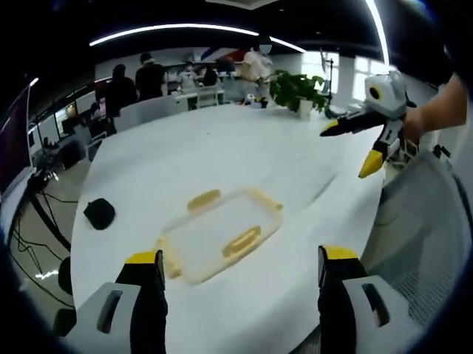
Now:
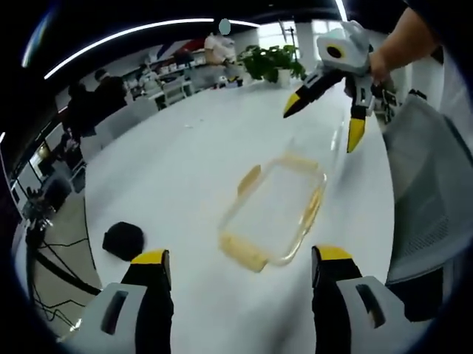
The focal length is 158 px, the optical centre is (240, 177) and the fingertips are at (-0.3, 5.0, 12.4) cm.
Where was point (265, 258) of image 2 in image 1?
[178, 269]
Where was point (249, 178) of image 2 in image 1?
[203, 198]
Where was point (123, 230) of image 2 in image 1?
[101, 205]
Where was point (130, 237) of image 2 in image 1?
[104, 212]
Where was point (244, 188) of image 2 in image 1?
[196, 206]
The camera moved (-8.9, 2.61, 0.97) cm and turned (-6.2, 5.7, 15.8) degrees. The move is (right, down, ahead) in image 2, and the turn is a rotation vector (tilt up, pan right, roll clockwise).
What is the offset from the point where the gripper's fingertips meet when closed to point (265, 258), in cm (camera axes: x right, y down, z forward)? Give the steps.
Match in image 1: (178, 269)
Lens distortion: too large to triangulate
Depth by eye ≈ 16.5 cm
Right of the camera ≈ 2.9 cm
Down from the camera ≈ 9.4 cm
From the fingertips = (right, down, depth) - fingertips = (2.9, 9.4, 16.5) - (-0.3, 5.0, 12.4) = (3.2, 4.4, 4.1) cm
Between the fingers? no
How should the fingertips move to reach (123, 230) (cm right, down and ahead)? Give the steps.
Match in image 1: (101, 205)
Lens distortion: too large to triangulate
Depth by eye ≈ 19.0 cm
Right of the camera ≈ -18.7 cm
Down from the camera ≈ 8.4 cm
From the fingertips = (right, down, depth) - fingertips = (-18.7, 8.4, 19.0) - (-0.3, 5.0, 12.4) = (-18.4, 3.4, 6.6) cm
Between the fingers? no
